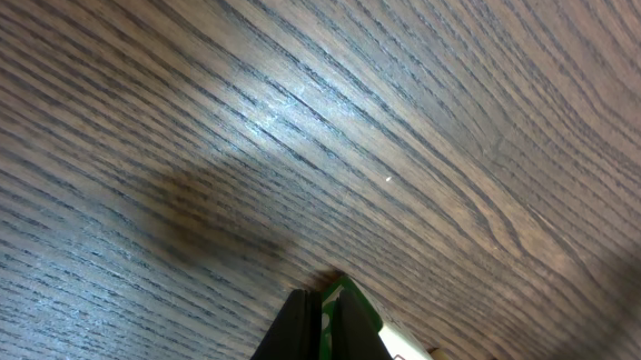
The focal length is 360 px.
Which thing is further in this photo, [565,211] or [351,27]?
[565,211]

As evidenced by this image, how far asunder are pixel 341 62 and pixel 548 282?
0.447 ft

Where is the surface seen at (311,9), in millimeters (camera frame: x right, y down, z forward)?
(-3, -46, 98)

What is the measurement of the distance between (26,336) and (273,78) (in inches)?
3.85

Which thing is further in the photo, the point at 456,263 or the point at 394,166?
the point at 456,263

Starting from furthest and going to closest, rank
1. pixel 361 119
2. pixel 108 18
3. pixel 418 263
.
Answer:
pixel 418 263 → pixel 361 119 → pixel 108 18

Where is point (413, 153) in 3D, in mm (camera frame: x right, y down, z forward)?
(31, -9, 120)

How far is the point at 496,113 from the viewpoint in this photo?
127mm

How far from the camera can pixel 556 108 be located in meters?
0.135

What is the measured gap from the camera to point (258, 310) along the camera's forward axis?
0.385 ft

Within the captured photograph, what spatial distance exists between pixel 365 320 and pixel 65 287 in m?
0.082

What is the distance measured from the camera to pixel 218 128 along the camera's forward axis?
0.099m

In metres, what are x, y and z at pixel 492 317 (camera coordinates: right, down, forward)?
(0.074, 0.059, 0.154)

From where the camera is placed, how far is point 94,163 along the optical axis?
0.298 ft

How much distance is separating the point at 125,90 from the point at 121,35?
0.013 meters

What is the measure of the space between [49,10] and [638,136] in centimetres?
20.9

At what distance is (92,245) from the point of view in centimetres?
9.6

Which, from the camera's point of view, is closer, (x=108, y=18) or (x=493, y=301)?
(x=108, y=18)

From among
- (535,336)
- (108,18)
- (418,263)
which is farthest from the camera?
(535,336)

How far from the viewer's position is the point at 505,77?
124mm

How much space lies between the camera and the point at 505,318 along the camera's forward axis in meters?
0.157

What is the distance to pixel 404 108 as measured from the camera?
0.376 feet

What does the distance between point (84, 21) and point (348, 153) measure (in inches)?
2.99
